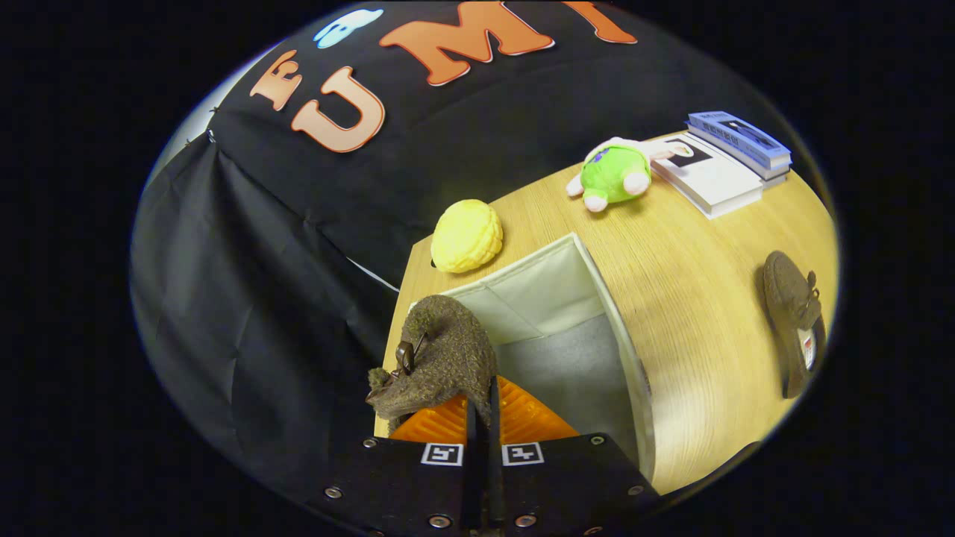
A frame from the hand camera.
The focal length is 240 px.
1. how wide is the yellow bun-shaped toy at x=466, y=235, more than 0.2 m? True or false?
false
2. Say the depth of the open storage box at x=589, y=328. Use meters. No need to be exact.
0.29 m
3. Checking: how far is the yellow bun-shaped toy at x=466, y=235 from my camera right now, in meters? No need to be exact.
0.44 m
